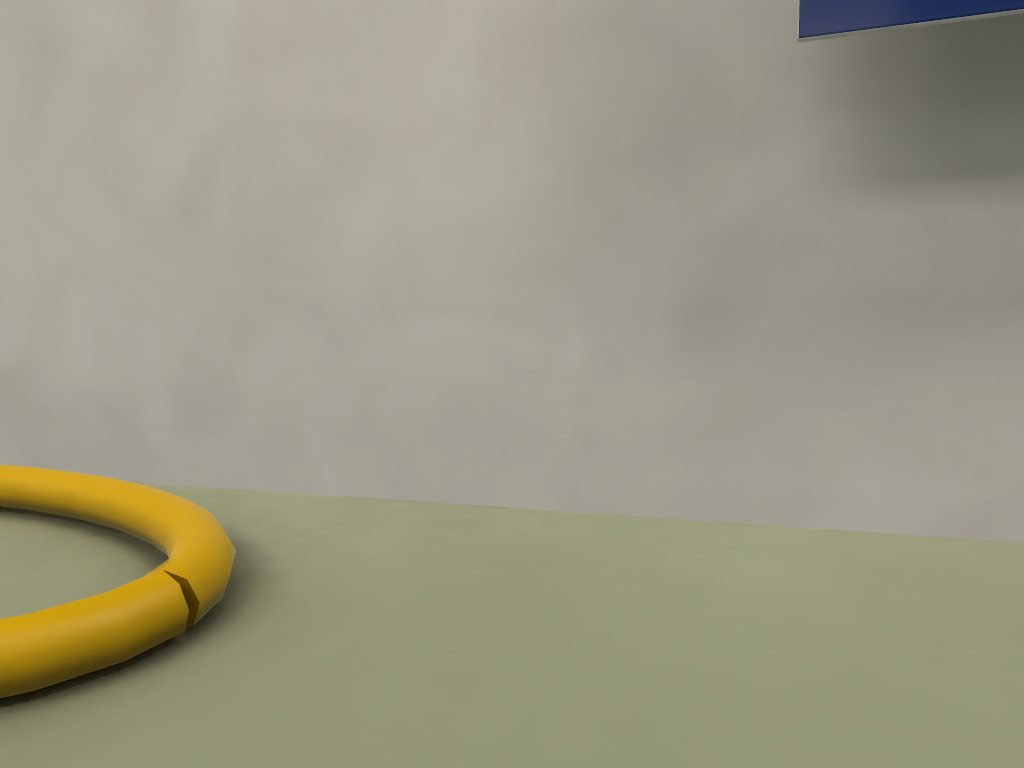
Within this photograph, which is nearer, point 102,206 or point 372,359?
point 372,359

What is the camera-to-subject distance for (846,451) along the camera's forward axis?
1143 mm

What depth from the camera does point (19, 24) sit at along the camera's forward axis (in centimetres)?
150.9

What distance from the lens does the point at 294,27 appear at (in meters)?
1.315

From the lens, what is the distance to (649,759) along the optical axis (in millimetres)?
150

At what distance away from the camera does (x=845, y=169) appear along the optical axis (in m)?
1.076

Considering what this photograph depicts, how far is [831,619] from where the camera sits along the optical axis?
20.2 centimetres

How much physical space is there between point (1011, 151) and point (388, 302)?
0.989 metres

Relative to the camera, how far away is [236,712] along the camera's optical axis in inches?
6.78

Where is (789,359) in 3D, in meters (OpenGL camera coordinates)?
(0.433, 0.038, -1.146)

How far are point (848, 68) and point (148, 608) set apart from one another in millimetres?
1154

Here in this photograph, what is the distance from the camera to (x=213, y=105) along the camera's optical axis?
4.581 feet

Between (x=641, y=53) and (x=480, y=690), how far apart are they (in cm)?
114.4

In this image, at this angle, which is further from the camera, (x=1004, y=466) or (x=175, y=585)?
(x=1004, y=466)

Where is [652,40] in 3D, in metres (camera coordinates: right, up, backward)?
(0.216, 0.528, -1.129)

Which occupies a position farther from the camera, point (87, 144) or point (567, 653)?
point (87, 144)

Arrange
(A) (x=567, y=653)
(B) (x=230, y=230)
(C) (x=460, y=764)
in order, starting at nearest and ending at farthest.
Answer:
(C) (x=460, y=764) → (A) (x=567, y=653) → (B) (x=230, y=230)

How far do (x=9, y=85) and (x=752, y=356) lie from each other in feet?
5.244

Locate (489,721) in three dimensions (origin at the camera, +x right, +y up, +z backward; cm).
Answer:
(-0.5, -7.6, -16.4)

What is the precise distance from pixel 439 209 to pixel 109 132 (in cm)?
74.2

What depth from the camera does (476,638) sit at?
0.659 feet

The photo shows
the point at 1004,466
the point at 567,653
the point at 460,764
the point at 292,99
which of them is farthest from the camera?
the point at 292,99

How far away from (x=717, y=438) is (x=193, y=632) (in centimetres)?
108.0
